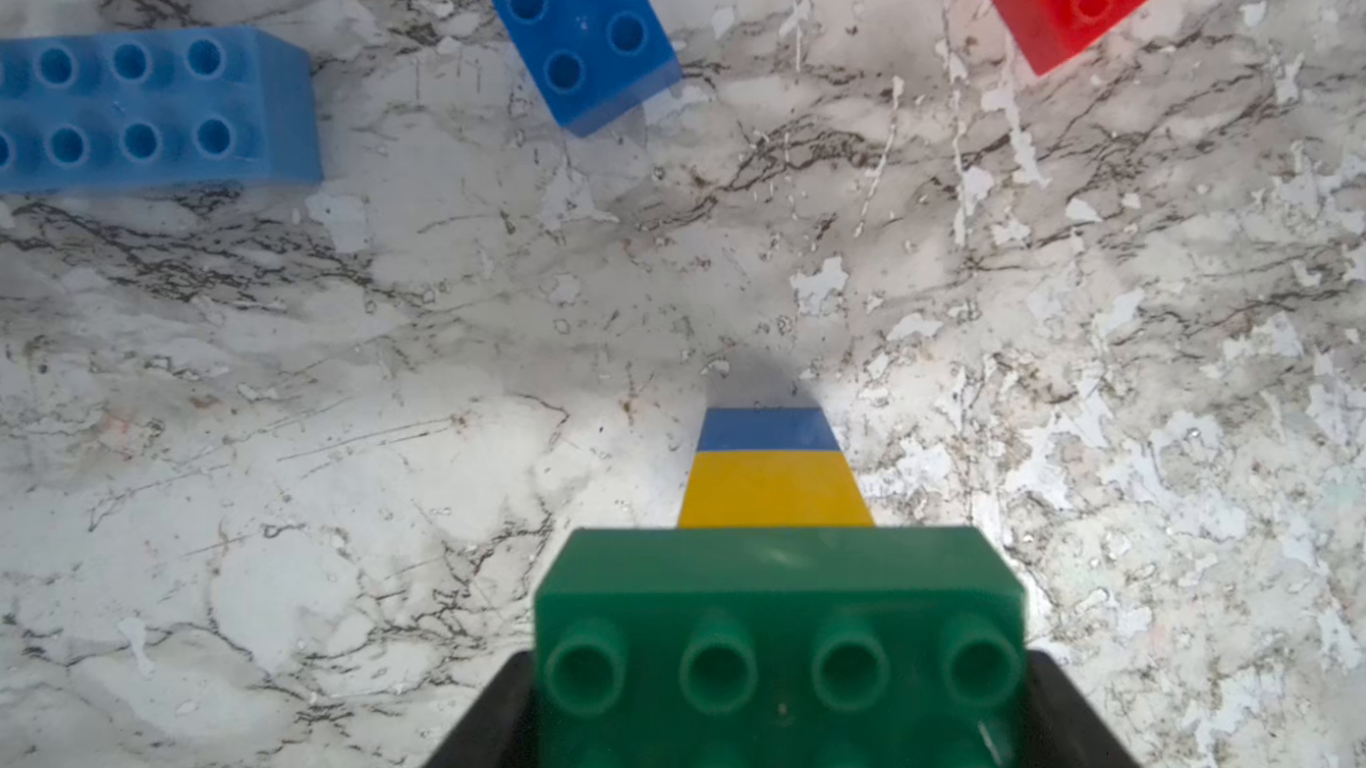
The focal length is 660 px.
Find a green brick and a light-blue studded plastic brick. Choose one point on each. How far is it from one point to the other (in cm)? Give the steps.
Green brick: pixel (778, 677), depth: about 7.8 cm
Light-blue studded plastic brick: pixel (189, 104), depth: about 14.7 cm
Gap in the image plane: about 15.5 cm
Depth gap = 14.7 - 7.8 = 6.9 cm
Straight-line distance = sqrt(gap in the image plane^2 + depth gap^2) = sqrt(15.5^2 + 6.9^2) = 17.0 cm
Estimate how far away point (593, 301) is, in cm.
17.4
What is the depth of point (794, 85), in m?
0.170
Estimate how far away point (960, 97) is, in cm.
17.2
